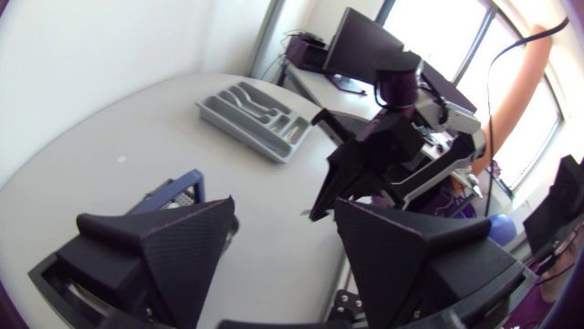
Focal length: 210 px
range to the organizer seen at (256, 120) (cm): 67.7
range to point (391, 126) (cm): 18.5
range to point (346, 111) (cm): 114.0
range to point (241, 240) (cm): 41.4
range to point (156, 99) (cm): 65.1
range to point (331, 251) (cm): 46.6
